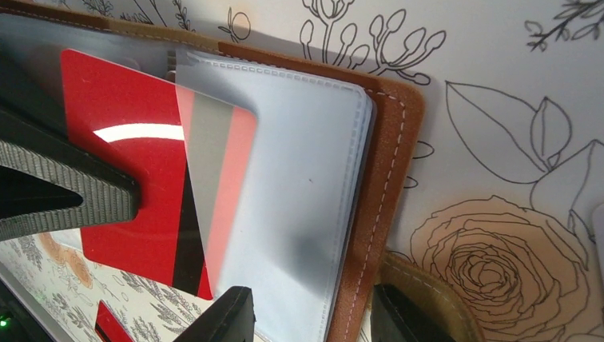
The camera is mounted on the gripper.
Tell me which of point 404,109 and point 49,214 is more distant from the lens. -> point 49,214
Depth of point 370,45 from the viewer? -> roughly 7.6 centimetres
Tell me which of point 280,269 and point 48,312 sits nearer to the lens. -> point 280,269
